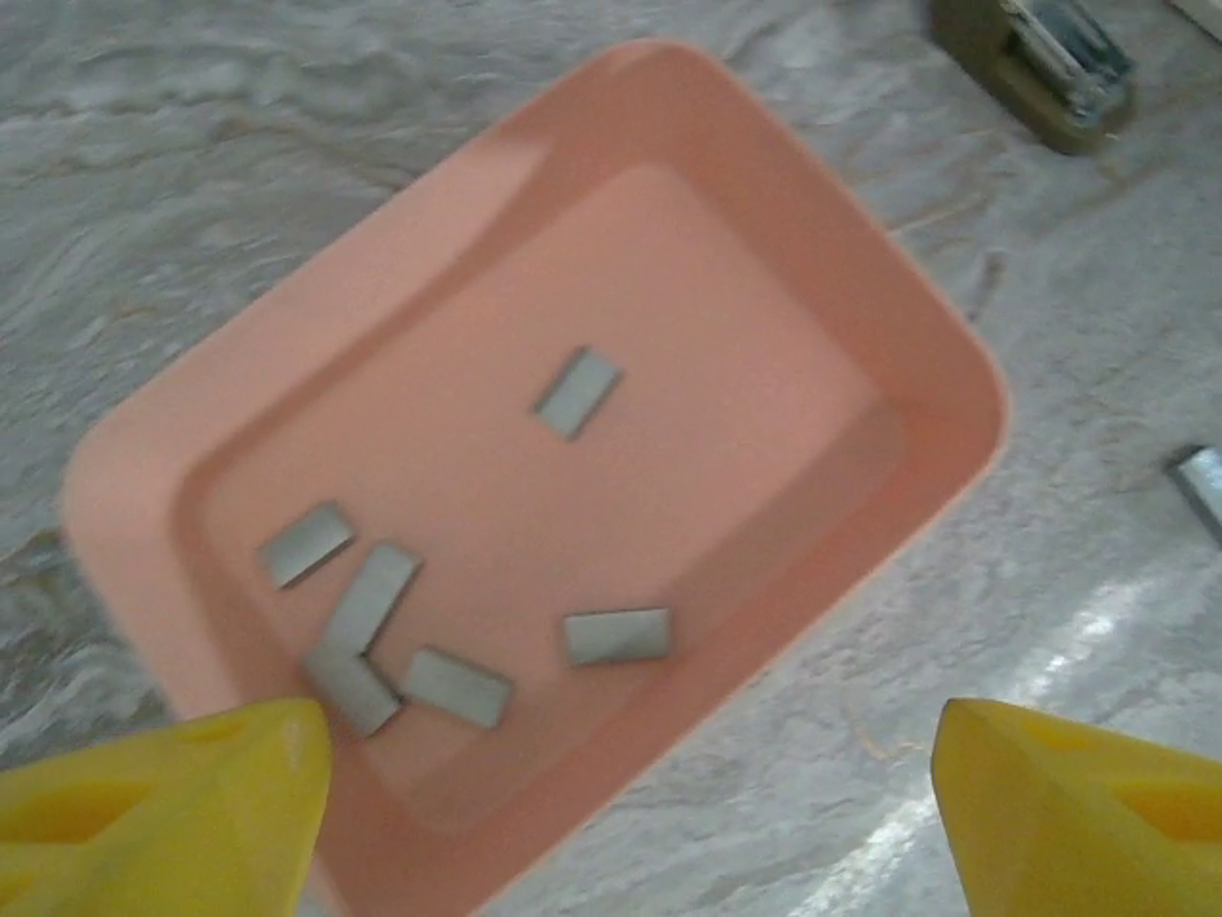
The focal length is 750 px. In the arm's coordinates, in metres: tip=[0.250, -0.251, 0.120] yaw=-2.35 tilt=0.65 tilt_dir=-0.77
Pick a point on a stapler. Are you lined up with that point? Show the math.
Stapler: pixel (1041, 56)
Spot straight below the gripper: (634, 676)
Error right in the image ≈ 0.115 m
Error up in the image ≈ 0.167 m
Image right, in the arm's axes = (cos(yaw), sin(yaw)) = (cos(-2.35), sin(-2.35)) = (-0.703, -0.711)
Image up, in the arm's axes = (-sin(yaw), cos(yaw)) = (0.711, -0.703)
Move = error right · image right + error up · image up = 0.115 · (-0.703, -0.711) + 0.167 · (0.711, -0.703) = (0.038, -0.199) m
Target = tip + move = (0.250, -0.251) + (0.038, -0.199) = (0.288, -0.450) m
Length of the move = √(0.038² + (-0.199)²) = 0.203 m
Lined up (within 0.02 m)? 0.203 ≥ 0.02, so no
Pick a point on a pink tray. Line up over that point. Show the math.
Pink tray: pixel (804, 405)
Spot straight below the gripper: (634, 676)
Error right in the image ≈ 0.047 m
Error up in the image ≈ 0.072 m
Image right, in the arm's axes = (cos(yaw), sin(yaw)) = (cos(-2.35), sin(-2.35)) = (-0.703, -0.711)
Image up, in the arm's axes = (-sin(yaw), cos(yaw)) = (0.711, -0.703)
Move = error right · image right + error up · image up = 0.047 · (-0.703, -0.711) + 0.072 · (0.711, -0.703) = (0.018, -0.084) m
Target = tip + move = (0.250, -0.251) + (0.018, -0.084) = (0.268, -0.335) m
Length of the move = √(0.018² + (-0.084)²) = 0.086 m
Lined up to begin with (within 0.02 m)? 0.086 ≥ 0.02, so no
